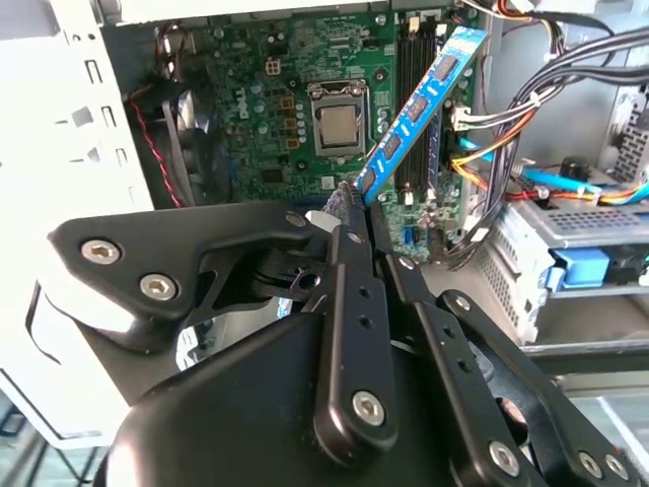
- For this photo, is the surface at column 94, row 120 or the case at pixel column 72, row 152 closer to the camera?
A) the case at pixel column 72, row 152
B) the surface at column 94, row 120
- B
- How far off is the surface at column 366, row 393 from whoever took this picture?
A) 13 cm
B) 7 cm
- B
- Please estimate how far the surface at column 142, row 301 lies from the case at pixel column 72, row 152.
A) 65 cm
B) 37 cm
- B
